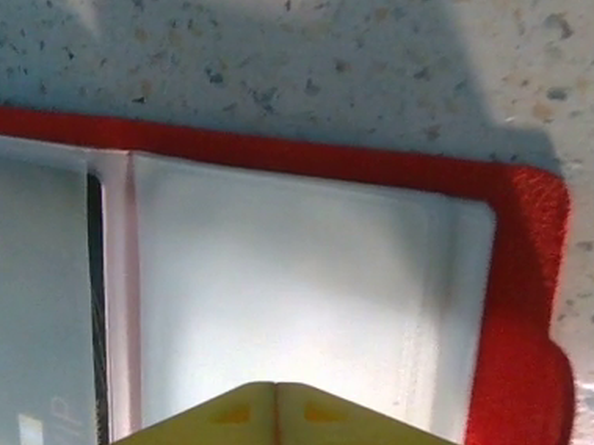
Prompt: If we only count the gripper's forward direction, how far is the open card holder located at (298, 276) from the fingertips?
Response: Estimated 0.030 m.

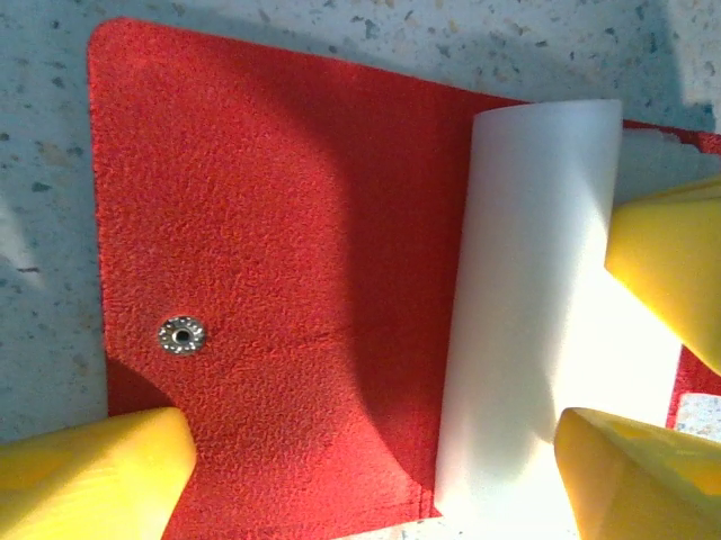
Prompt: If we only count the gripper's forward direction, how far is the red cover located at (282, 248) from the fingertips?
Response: Estimated 0.015 m.

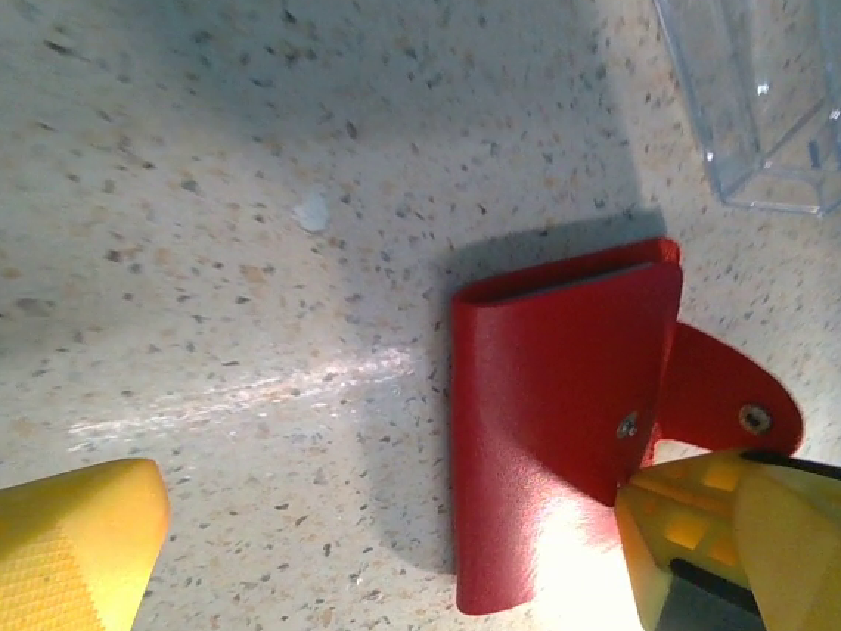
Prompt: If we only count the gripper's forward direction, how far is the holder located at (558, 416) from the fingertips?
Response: Estimated 0.060 m.

